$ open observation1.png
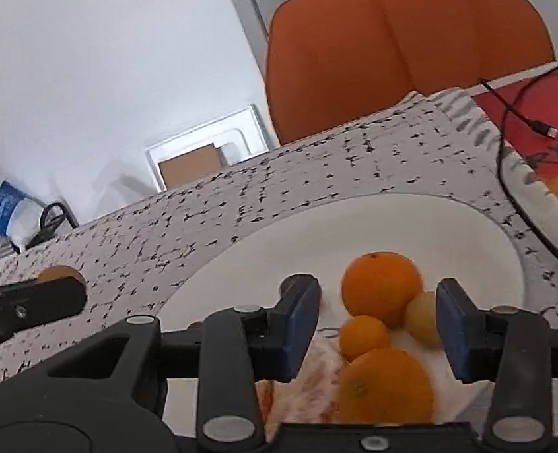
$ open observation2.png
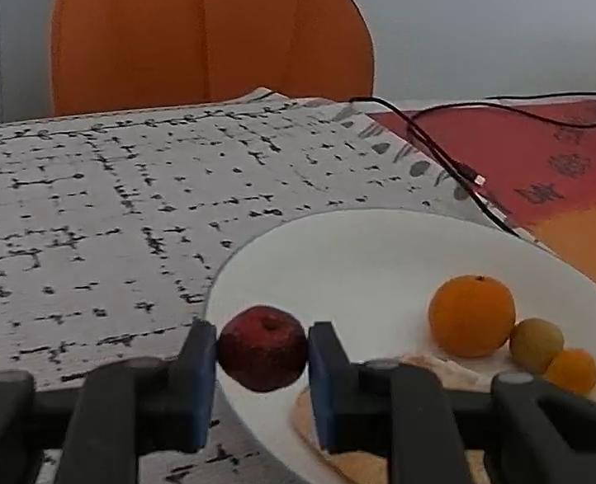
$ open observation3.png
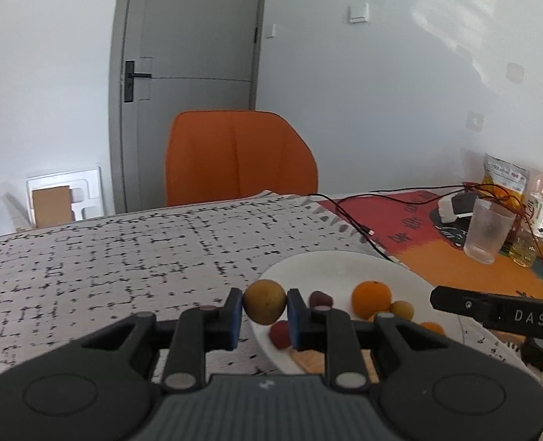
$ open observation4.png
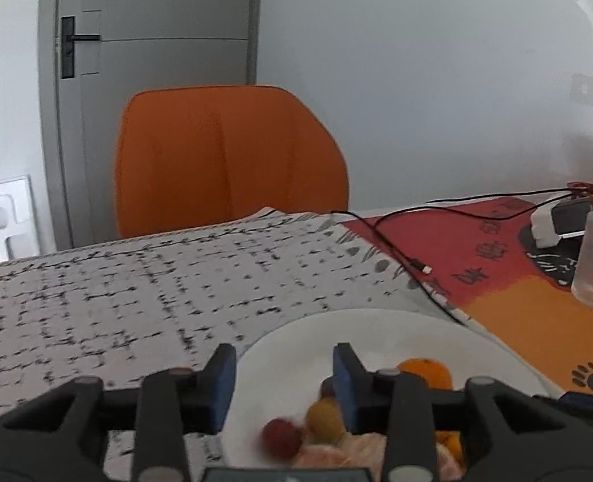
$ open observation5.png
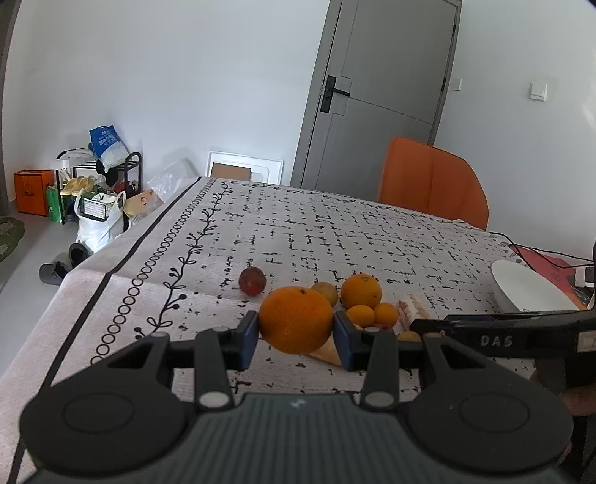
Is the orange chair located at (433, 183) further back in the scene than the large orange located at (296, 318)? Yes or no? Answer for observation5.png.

yes

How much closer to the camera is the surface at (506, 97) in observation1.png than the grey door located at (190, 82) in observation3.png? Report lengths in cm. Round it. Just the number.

103

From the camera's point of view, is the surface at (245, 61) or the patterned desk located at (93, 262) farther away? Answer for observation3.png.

surface at (245, 61)

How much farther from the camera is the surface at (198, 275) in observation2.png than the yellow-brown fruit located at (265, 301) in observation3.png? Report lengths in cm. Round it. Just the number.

19

